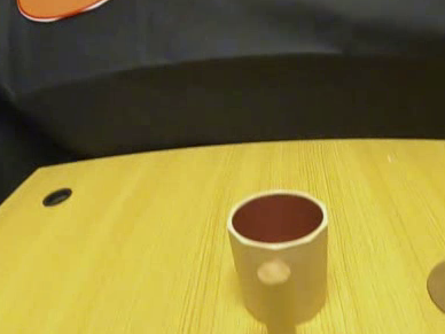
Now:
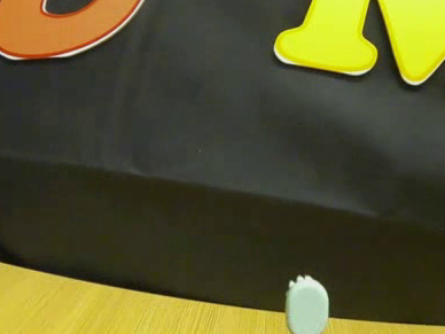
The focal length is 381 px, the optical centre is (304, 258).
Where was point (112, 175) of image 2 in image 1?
[152, 69]
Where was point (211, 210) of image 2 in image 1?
[227, 75]
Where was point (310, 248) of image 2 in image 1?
[305, 87]
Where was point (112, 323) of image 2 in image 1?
[172, 166]
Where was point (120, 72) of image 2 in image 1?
[139, 6]
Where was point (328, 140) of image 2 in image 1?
[295, 14]
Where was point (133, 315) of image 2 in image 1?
[187, 159]
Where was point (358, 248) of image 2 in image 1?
[339, 82]
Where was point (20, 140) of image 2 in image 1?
[75, 68]
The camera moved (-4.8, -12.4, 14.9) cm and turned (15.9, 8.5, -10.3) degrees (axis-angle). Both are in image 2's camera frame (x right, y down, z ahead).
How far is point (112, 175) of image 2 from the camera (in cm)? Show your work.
In image 1: (152, 69)
Lens distortion: too large to triangulate
Depth by eye ≈ 34.4 cm
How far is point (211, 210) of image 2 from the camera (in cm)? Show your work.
In image 1: (227, 75)
Lens distortion: too large to triangulate
Depth by eye ≈ 37.3 cm
